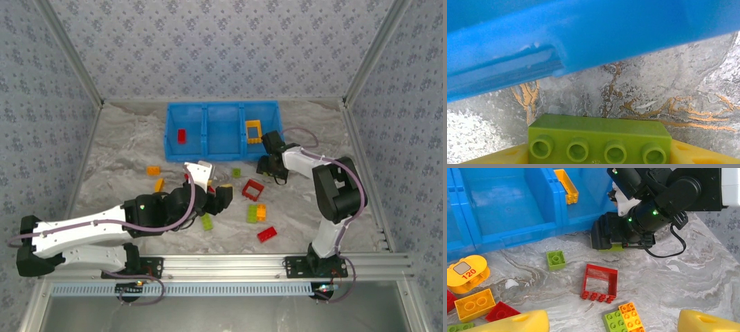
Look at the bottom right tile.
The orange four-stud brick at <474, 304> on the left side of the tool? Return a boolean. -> true
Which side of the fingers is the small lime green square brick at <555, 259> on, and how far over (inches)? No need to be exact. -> Probably 4 in left.
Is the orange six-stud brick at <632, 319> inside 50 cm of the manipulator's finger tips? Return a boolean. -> true
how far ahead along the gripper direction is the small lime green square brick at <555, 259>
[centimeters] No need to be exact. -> The small lime green square brick at <555, 259>: 27 cm.
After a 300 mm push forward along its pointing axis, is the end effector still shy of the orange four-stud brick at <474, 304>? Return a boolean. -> false
